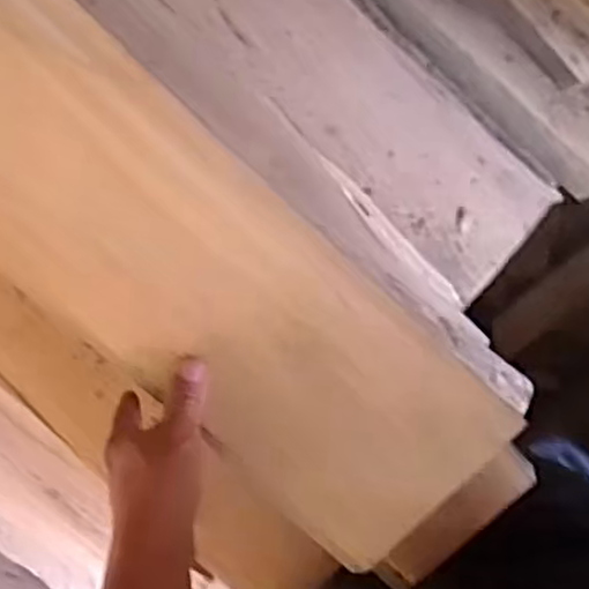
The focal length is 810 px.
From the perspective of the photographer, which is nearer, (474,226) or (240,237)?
(240,237)

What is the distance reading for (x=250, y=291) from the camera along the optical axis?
0.56 m

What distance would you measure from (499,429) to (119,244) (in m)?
0.30

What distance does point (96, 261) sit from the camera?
55.9 cm

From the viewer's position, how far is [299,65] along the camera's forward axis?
81.0cm

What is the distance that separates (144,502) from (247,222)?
20.1 cm

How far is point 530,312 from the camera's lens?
1291 mm

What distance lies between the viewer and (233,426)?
0.57 m

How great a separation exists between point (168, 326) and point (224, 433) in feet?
0.28

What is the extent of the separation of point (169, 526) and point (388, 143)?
1.561ft

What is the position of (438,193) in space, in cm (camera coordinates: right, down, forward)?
(14.0, -9.9, 82.2)

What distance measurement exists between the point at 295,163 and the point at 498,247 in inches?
9.97

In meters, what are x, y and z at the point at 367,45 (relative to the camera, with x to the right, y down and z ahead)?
(0.069, -0.238, 0.798)

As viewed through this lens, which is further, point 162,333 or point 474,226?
point 474,226

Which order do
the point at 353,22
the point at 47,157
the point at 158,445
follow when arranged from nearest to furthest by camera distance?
the point at 158,445, the point at 47,157, the point at 353,22

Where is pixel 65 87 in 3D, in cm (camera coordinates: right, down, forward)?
(-15.5, -14.0, 54.2)

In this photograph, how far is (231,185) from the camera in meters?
0.56

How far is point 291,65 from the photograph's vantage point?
0.81 metres

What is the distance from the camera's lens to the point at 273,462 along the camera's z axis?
0.57 meters

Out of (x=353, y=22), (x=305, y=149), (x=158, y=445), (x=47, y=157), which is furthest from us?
(x=353, y=22)

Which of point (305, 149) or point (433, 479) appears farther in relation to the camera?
point (305, 149)

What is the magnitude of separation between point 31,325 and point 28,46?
0.25 metres

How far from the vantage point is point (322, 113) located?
819 mm
